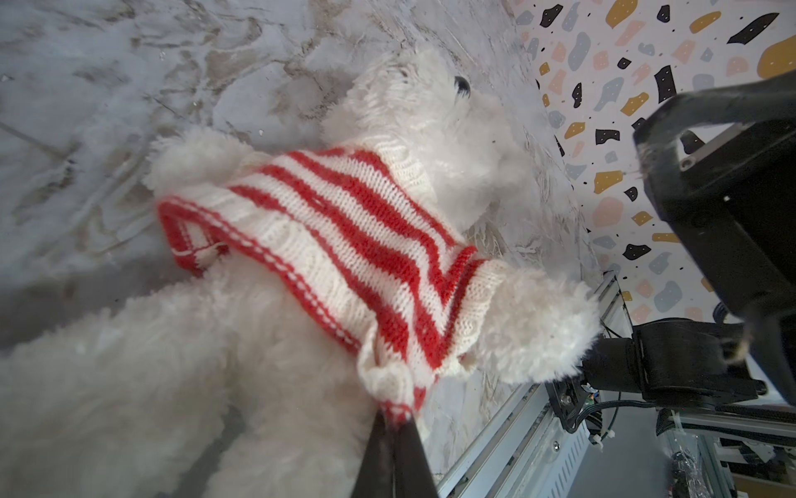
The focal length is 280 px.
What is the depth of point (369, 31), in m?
0.278
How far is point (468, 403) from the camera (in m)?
0.253
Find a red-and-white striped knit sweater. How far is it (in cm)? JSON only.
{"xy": [382, 272], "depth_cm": 10.0}
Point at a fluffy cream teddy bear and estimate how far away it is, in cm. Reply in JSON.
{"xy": [120, 391], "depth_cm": 8.3}
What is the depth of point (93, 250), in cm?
12.6
